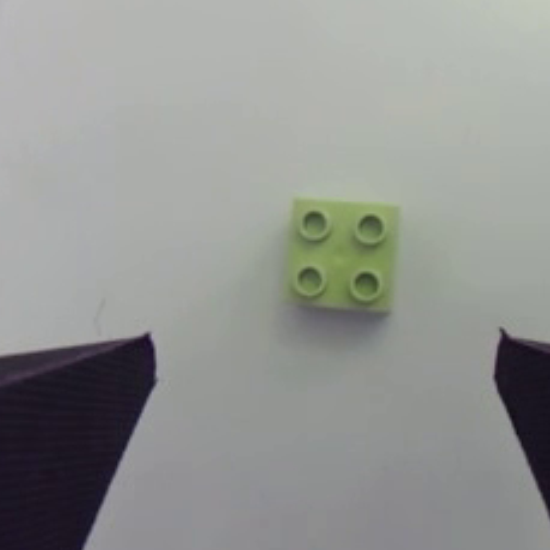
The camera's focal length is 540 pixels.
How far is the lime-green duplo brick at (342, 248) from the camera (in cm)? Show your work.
Actual span ≈ 3.1 cm
Endpoints: (339, 309), (345, 203)
Span in pixels = √((345 − 339)² + (309 − 203)²) = 106 px
Distance = focal length × actual span / span in pixels = 540 × 3.1 / 106 = 15.8 cm
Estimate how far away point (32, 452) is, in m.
0.062
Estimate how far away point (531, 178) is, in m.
0.169
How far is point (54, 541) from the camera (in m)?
0.063
